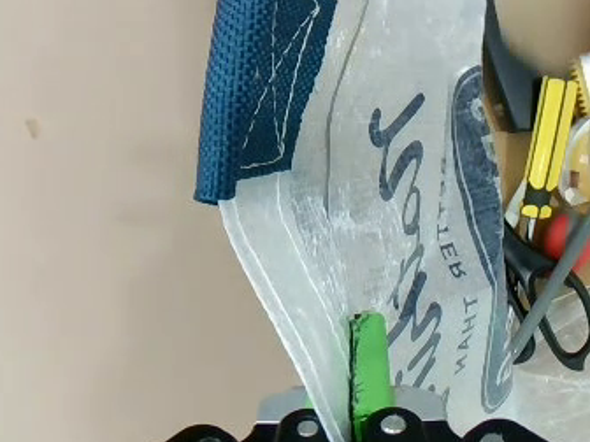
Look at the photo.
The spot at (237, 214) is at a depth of 0.11 metres.
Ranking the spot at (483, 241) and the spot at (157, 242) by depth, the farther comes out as the spot at (157, 242).
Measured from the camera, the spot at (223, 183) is 0.11 metres away.
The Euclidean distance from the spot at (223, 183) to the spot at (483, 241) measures 0.14 metres.
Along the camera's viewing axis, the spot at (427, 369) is 0.19 metres out.
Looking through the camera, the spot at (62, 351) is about 0.38 metres away.
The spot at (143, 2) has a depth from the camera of 0.36 metres.
